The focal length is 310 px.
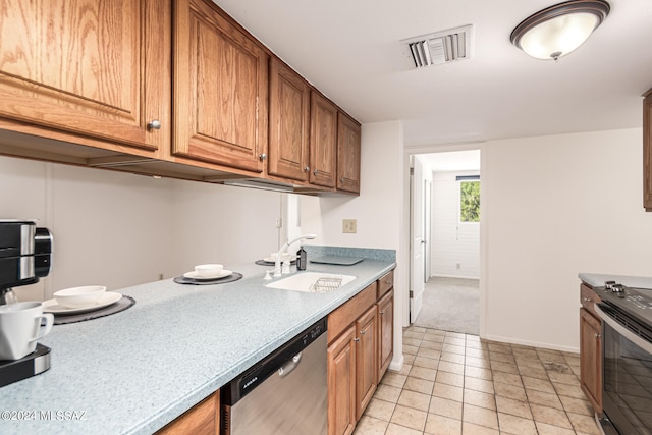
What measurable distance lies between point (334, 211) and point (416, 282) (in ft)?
5.49

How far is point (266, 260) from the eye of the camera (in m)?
2.45

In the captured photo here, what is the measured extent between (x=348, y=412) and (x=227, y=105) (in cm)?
167

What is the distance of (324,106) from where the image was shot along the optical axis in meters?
2.14

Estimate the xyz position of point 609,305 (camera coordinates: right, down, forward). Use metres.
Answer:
(1.54, 0.48, 1.71)

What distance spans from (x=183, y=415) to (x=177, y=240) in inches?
121

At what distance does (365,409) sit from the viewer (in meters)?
2.04

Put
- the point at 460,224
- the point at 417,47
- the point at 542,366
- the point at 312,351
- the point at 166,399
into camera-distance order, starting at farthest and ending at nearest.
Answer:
1. the point at 460,224
2. the point at 542,366
3. the point at 417,47
4. the point at 312,351
5. the point at 166,399

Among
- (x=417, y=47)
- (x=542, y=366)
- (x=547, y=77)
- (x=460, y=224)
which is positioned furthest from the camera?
(x=460, y=224)

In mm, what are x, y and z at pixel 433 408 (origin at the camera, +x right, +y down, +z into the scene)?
(720, 1276, 2100)

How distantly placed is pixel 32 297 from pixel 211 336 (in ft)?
9.49

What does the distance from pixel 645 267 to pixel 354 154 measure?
2.75m

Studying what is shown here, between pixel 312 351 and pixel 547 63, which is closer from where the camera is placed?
pixel 312 351

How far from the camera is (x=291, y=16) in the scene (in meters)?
1.31

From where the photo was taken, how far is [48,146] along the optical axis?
907 mm

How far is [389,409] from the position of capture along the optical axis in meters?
2.09

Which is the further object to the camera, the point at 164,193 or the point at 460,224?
the point at 460,224

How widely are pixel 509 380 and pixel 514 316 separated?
3.11ft

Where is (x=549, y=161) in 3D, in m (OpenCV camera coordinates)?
(2.20, -0.55, 3.08)

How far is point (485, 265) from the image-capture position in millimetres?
3332

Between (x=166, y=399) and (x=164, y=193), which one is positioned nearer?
(x=166, y=399)

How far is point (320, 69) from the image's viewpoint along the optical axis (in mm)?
1784

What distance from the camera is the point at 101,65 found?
86 centimetres
